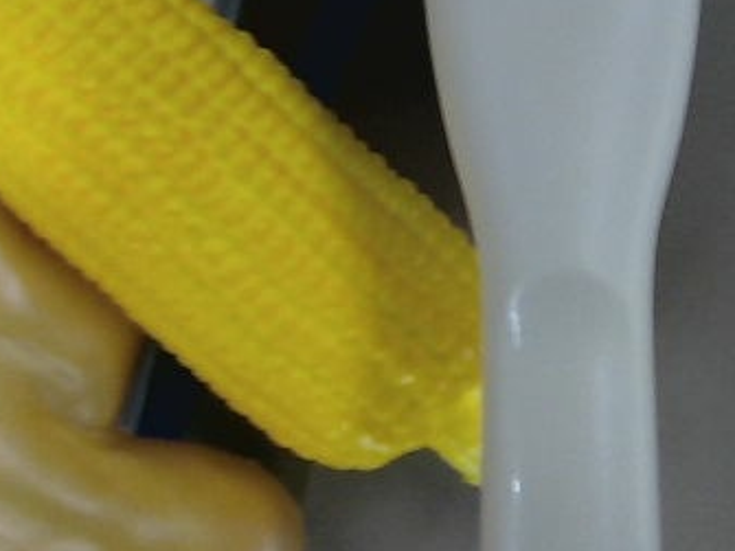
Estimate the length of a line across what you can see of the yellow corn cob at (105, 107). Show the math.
Real span ≈ 4.7 cm
Endpoints: (13, 210), (201, 1)
Apparent span = √((201 − 13)² + (210 − 1)²) = 281 px
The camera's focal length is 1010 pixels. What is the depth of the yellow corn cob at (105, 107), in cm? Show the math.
Depth = focal length × real span / apparent span = 1010 × 4.7 / 281 = 16.9 cm
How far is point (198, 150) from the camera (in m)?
0.16
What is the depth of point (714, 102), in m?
0.20
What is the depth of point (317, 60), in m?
0.20
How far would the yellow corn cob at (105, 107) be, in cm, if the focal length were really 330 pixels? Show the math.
Depth = focal length × real span / apparent span = 330 × 4.7 / 281 = 5.5 cm
